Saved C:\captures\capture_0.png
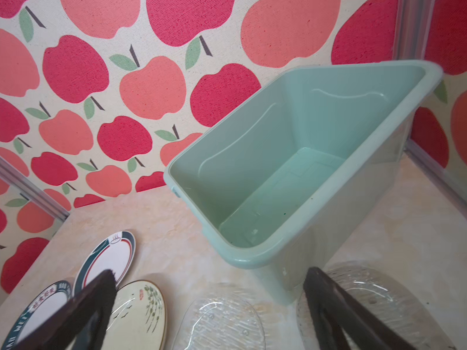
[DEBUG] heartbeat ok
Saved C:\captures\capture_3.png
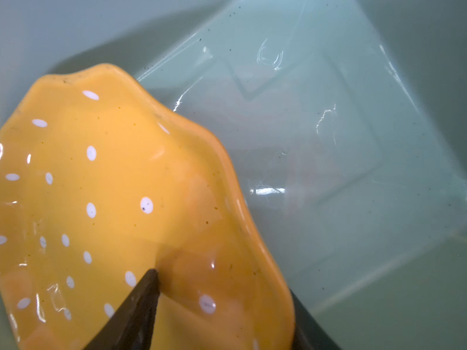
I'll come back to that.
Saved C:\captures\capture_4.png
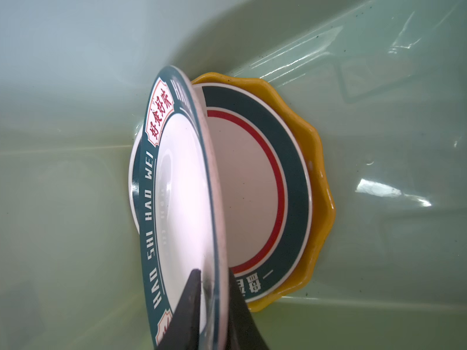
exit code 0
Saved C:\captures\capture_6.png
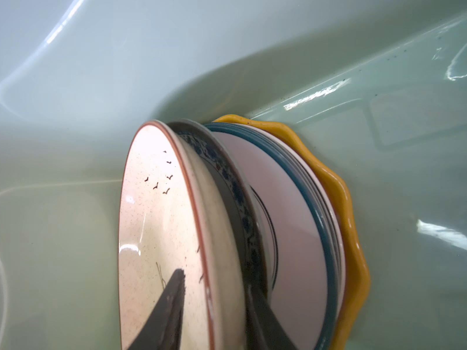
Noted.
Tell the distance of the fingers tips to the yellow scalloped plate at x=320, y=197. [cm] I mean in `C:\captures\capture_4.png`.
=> 9.3 cm
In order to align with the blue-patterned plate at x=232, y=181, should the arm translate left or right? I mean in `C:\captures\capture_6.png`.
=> Right
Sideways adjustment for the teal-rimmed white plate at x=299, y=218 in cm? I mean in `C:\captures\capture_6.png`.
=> 4.7 cm right
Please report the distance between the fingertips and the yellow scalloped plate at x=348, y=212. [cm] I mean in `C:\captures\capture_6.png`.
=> 9.2 cm
